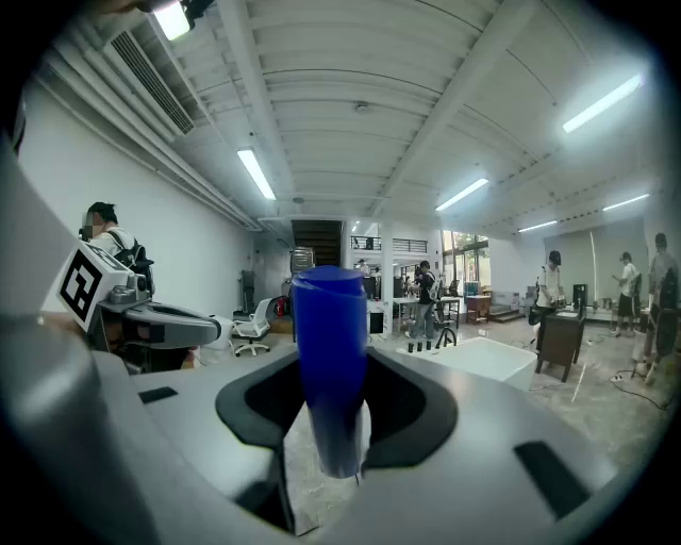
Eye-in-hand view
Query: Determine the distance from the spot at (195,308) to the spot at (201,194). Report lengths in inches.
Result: Straight line: 77.1 inches.
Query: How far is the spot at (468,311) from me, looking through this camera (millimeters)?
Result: The camera is 3882 millimeters from the spot at (468,311).
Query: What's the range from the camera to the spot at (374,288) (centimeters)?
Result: Approximately 379.4 centimeters.
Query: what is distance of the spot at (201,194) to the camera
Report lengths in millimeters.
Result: About 2084 millimeters from the camera.
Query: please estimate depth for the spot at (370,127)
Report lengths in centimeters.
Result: About 145.7 centimeters.
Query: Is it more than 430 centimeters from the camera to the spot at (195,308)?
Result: Nope
